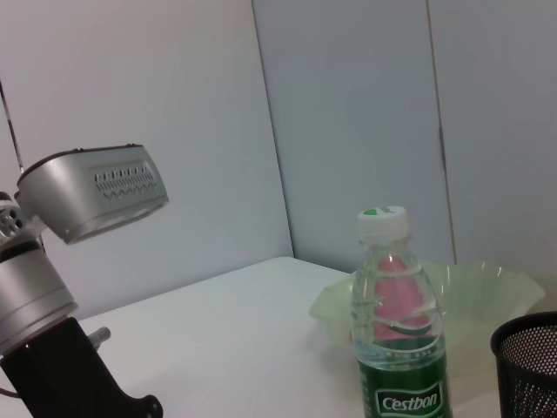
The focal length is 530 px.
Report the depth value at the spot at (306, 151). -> 34.6 inches
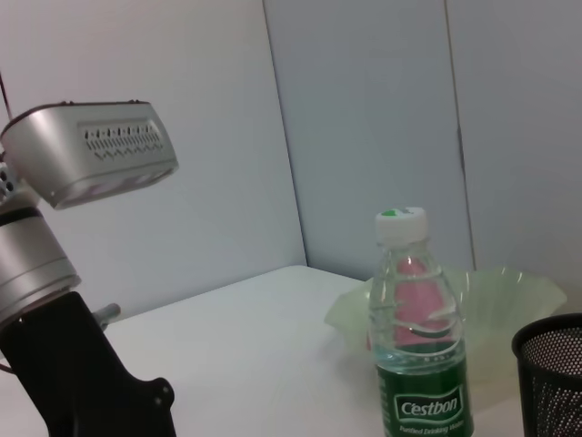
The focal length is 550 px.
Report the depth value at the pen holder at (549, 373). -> 11.0 inches
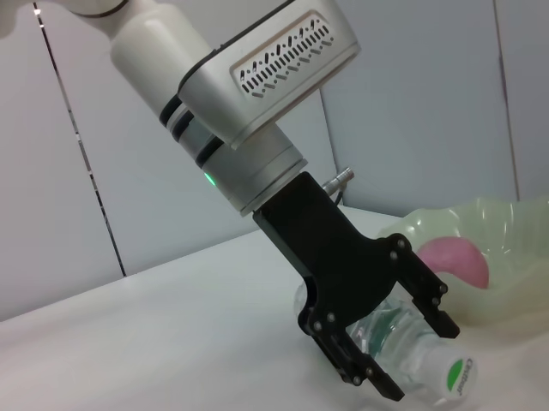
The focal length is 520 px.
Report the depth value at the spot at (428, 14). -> 25.2 inches
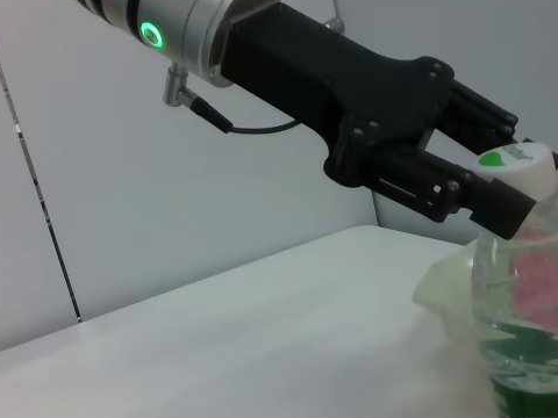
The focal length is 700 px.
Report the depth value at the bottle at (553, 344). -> 12.0 inches
